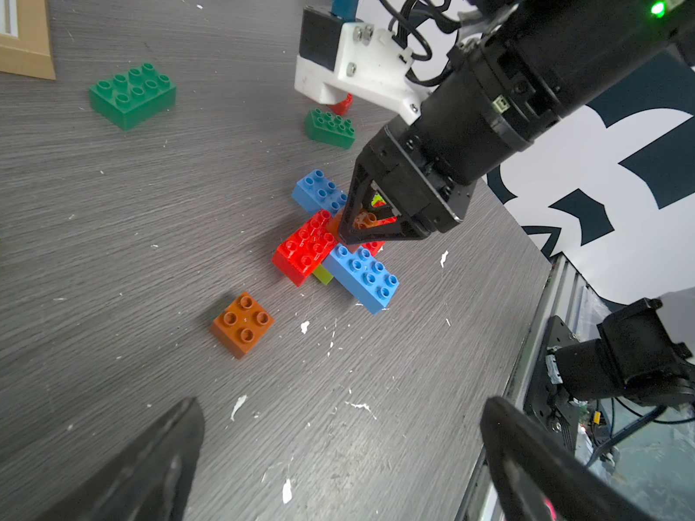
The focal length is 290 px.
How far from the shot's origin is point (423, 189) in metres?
0.160

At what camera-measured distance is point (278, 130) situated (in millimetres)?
349

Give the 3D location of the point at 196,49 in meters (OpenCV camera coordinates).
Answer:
(-0.182, -0.238, 0.336)

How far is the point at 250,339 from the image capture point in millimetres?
205

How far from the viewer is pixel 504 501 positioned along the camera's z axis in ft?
0.272

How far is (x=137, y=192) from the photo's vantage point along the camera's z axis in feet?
0.746

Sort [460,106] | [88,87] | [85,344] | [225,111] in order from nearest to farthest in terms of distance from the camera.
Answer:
1. [460,106]
2. [85,344]
3. [88,87]
4. [225,111]

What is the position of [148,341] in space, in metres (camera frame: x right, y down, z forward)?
(-0.131, 0.050, 0.189)

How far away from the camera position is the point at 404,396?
0.277m

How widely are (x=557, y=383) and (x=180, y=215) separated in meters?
0.472

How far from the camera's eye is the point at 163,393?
18.3 centimetres

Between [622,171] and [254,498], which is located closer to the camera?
[254,498]

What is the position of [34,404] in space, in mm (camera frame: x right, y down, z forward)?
(-166, 71, 151)

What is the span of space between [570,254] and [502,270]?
0.890ft

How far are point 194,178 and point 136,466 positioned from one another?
238 mm

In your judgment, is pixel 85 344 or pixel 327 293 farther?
pixel 327 293

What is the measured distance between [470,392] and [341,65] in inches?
12.51

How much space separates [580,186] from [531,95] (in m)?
0.581

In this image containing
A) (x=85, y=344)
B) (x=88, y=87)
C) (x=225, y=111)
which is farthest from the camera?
(x=225, y=111)

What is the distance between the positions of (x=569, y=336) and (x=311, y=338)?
43.3 cm

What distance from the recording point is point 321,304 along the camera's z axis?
274 mm

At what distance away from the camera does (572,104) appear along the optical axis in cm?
13.4
